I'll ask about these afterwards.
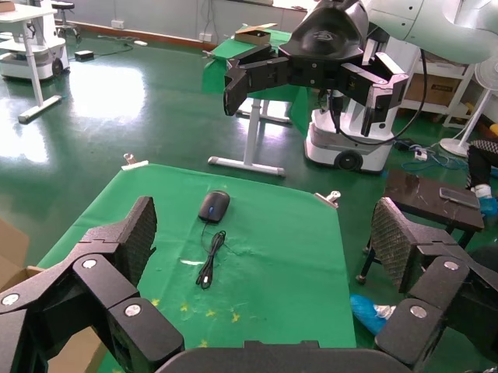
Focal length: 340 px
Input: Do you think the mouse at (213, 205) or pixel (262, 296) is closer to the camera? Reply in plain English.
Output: Pixel (262, 296) is closer to the camera.
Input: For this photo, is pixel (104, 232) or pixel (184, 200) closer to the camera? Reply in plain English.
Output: Pixel (104, 232) is nearer the lens.
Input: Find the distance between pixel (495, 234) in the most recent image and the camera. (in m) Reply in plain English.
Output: That's 1.943 m.
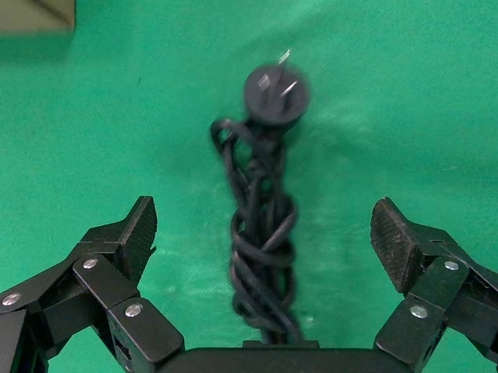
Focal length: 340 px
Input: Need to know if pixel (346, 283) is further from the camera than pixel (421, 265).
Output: Yes.
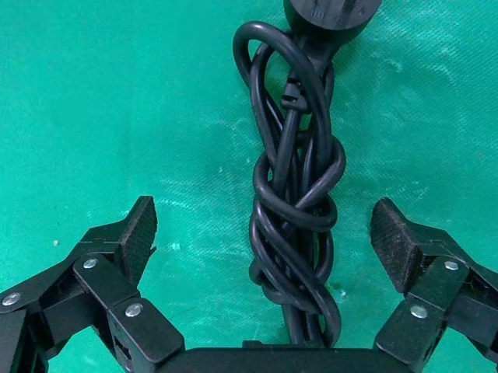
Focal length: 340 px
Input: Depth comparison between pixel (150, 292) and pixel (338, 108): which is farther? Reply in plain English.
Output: The farther one is pixel (150, 292).
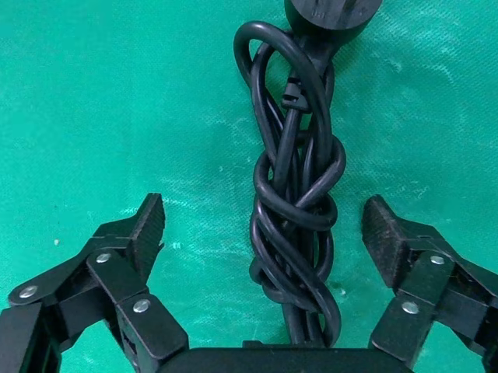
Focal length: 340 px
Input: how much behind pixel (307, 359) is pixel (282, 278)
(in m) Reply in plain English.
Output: I'd say 0.075 m.
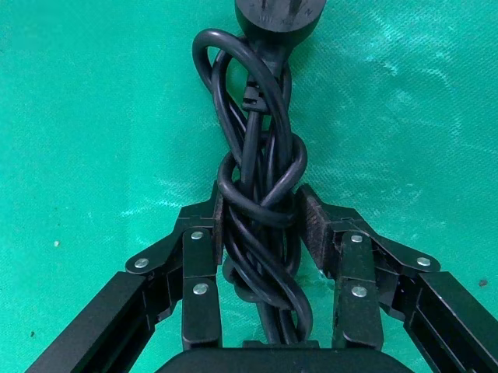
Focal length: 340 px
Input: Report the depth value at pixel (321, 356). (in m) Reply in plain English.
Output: Estimated at 0.071 m.
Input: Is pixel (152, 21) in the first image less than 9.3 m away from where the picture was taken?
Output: Yes.
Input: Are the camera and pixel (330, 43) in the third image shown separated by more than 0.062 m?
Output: Yes.
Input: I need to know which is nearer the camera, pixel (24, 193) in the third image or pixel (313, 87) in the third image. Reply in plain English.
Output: Pixel (313, 87) in the third image, it seems.
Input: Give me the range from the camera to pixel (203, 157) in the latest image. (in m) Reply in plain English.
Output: Roughly 0.164 m from the viewpoint.
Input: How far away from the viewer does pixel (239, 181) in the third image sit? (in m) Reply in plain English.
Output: Around 0.161 m.
